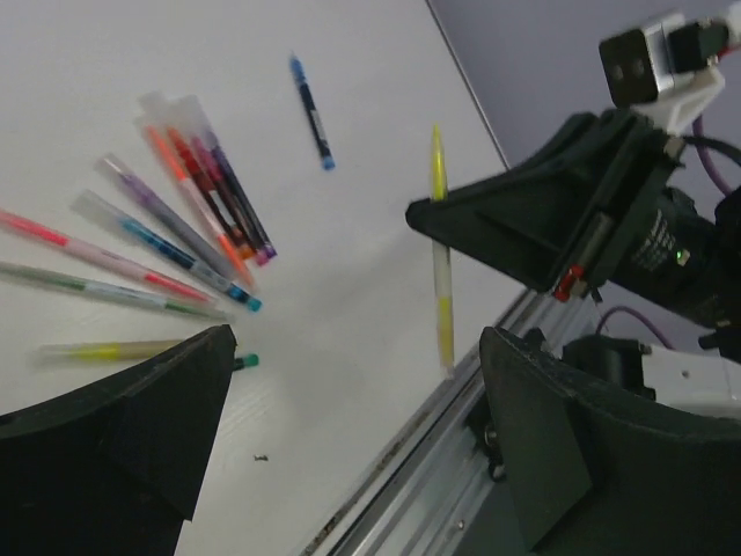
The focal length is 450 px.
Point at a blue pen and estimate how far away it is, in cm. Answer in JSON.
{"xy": [88, 203], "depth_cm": 29.2}
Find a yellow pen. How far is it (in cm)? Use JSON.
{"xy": [441, 254], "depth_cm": 24.6}
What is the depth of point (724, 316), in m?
0.255
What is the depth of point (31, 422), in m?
0.072
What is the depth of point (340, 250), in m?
0.424
